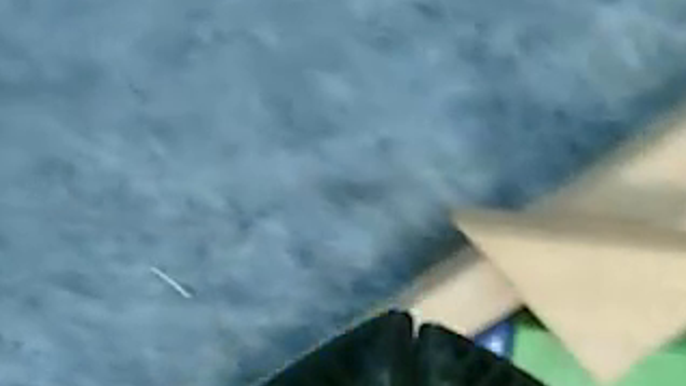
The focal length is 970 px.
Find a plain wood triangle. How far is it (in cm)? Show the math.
Pixel: (618, 285)
Edge pixels: (593, 376), (616, 220)
Size in the image = √((616 - 593)² + (376 - 220)²) = 158 px
Real size ≈ 2.5 cm
Depth = focal length · real size / size in the image = 970 · 2.5 / 158 = 15.3 cm
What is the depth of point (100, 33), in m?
0.148
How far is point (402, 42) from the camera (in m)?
0.148
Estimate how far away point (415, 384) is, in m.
0.119
